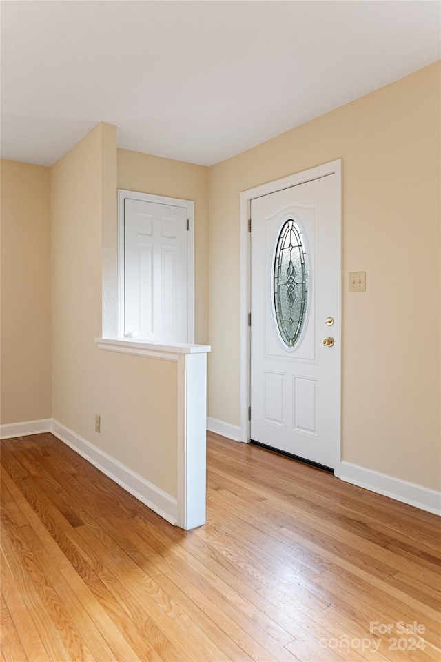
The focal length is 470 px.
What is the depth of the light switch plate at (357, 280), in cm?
297.3
